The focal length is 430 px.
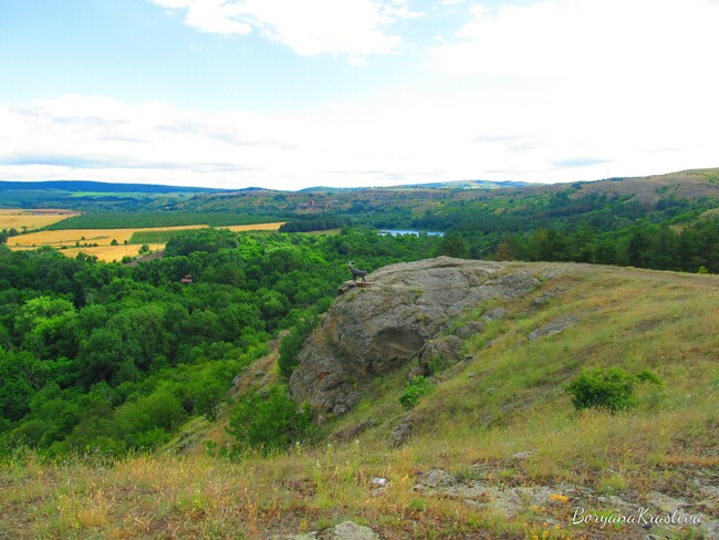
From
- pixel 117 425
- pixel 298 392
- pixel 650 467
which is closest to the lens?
pixel 650 467

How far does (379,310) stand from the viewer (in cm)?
2375

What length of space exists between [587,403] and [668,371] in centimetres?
345

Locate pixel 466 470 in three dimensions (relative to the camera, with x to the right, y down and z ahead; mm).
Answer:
(1914, 3600, 7766)

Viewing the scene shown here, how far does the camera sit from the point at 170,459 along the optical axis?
31.5ft

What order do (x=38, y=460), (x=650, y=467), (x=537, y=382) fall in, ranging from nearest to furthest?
(x=650, y=467) < (x=38, y=460) < (x=537, y=382)

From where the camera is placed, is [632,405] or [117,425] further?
[117,425]

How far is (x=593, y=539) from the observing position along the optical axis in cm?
551

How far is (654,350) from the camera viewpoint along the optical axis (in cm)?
1365

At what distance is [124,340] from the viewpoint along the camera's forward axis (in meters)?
53.8

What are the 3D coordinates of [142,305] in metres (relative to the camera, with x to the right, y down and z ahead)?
(-32.78, 5.42, 65.31)

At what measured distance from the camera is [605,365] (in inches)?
542

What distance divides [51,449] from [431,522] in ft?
106

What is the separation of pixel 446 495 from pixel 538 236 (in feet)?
149

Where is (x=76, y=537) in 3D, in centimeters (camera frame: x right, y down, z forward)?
(-384, 363, 588)

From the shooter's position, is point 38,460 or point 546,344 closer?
point 38,460

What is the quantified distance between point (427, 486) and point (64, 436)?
37.4m

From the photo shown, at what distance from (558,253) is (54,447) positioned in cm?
4575

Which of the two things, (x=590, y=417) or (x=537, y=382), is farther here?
(x=537, y=382)

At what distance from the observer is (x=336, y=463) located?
344 inches

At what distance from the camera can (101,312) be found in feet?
196

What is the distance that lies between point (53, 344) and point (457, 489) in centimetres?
6634

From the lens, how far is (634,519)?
5.96 metres
